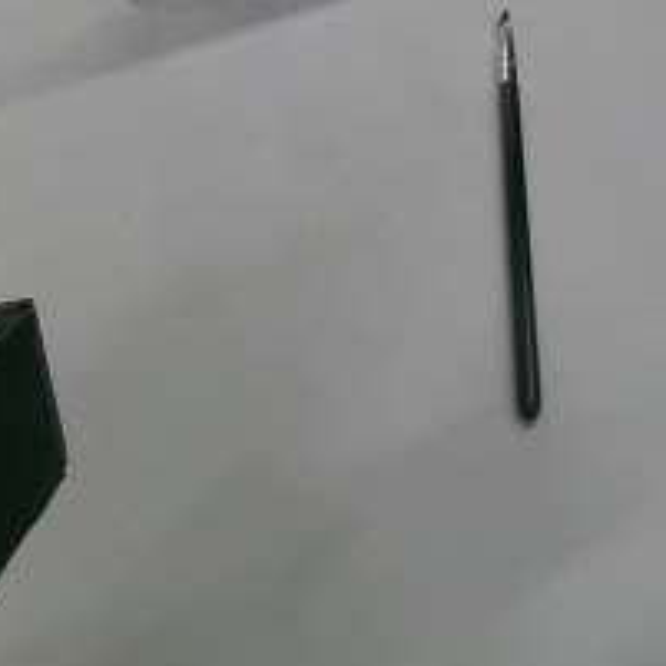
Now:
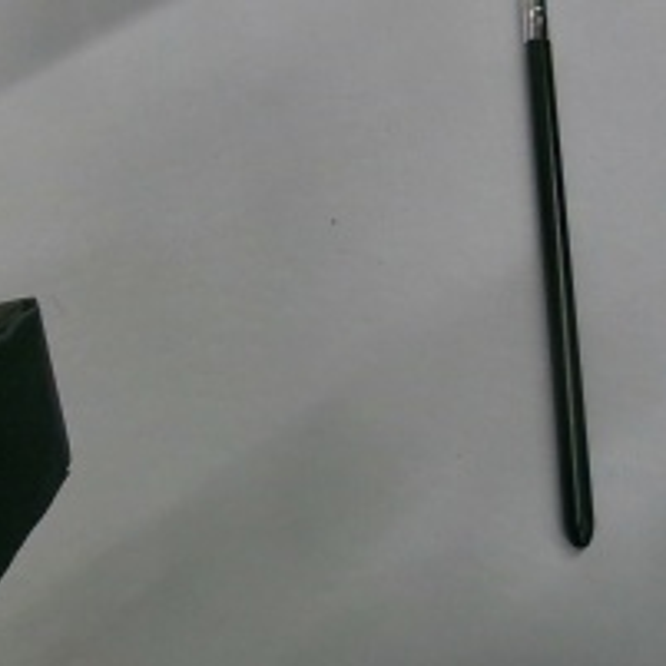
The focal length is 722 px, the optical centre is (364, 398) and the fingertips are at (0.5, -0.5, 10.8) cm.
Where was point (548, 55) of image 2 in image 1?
[516, 95]
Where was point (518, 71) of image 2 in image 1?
[493, 105]
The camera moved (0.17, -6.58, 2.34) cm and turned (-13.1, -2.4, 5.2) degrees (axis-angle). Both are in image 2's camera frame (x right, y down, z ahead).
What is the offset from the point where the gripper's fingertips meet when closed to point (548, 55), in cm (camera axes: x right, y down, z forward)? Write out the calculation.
Match in image 1: (516, 95)
Lens distortion: small
With the camera's turn undone = (516, 95) rotated by (13.1, 2.4, -5.2) degrees = (531, -145)
Disparity in y = -145 - 55 = -200 px
Pixels from centre = -145 - 398 = -543 px
Depth = (focal length * move down - pixels from centre * move ahead) / disparity = (722 * (-6.58) - (-543) * 2.34) / (-200) = (-4750.76 - (-1270.62)) / (-200) = -3480.14 / (-200) = 17.4 cm
Right of the camera = (x - centre x) * depth / focal length = (548 - 364) * 17.4 / 722 = 4.4 cm
Down from the camera = (y - centre y) * depth / focal length = (55 - 398) * 17.4 / 722 = -8.3 cm
From the fingertips = (right, down, depth) - fingertips = (4.4, -8.3, 17.4) - (0.5, -0.5, 10.8) = (3.9, -7.8, 6.6) cm
Between the fingers? no
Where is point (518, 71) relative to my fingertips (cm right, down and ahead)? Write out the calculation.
Match in image 1: (493, 105)
Lens distortion: small
With the camera's turn undone = (493, 105) rotated by (13.1, 2.4, -5.2) degrees = (505, -129)
Disparity in y = -129 - 71 = -200 px
Pixels from centre = -129 - 398 = -527 px
Depth = (focal length * move down - pixels from centre * move ahead) / disparity = (722 * (-6.58) - (-527) * 2.34) / (-200) = (-4750.76 - (-1233.18)) / (-200) = -3517.58 / (-200) = 17.6 cm
Right of the camera = (x - centre x) * depth / focal length = (518 - 364) * 17.6 / 722 = 3.8 cm
Down from the camera = (y - centre y) * depth / focal length = (71 - 398) * 17.6 / 722 = -8.0 cm
From the fingertips = (right, down, depth) - fingertips = (3.8, -8.0, 17.6) - (0.5, -0.5, 10.8) = (3.3, -7.5, 6.8) cm
Between the fingers? no
